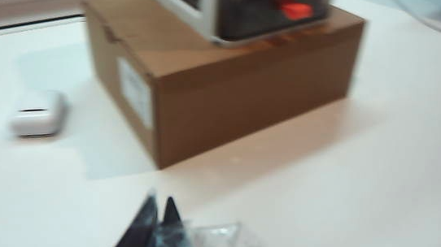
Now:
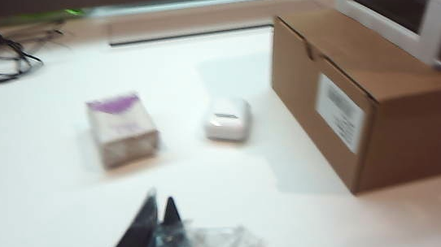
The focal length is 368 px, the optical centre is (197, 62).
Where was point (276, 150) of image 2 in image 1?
[89, 138]
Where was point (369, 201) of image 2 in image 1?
[170, 171]
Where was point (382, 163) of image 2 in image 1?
[177, 134]
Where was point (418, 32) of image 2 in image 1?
[201, 12]
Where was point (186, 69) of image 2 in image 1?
[1, 65]
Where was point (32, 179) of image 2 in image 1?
out of view
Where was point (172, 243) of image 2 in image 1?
on the gripper
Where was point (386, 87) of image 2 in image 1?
[167, 64]
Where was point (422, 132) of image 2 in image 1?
[207, 100]
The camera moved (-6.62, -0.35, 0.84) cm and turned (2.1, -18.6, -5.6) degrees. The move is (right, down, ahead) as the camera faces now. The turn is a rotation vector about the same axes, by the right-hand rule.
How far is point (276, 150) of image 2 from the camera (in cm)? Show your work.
In image 1: (89, 138)
Lens distortion: small
Corrected for the turn = (89, 138) rotated by (-2.1, 18.6, 5.6) degrees = (204, 144)
Shift in x = 204 − 276 = -72 px
Pixels from centre = 204 − 197 = 7 px
Depth = (focal length × move right − pixels from centre × move ahead) / shift = (368 × (-6.62) − 7 × 0.84) / (-72) = (-2436.16 − 5.88) / (-72) = -2442.04 / (-72) = 33.9 cm
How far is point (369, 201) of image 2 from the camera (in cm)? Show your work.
In image 1: (170, 171)
Lens distortion: small
Corrected for the turn = (170, 171) rotated by (-2.1, 18.6, 5.6) degrees = (280, 192)
Shift in x = 280 − 369 = -89 px
Pixels from centre = 280 − 197 = 83 px
Depth = (focal length × move right − pixels from centre × move ahead) / shift = (368 × (-6.62) − 83 × 0.84) / (-89) = (-2436.16 − 69.72) / (-89) = -2505.88 / (-89) = 28.2 cm
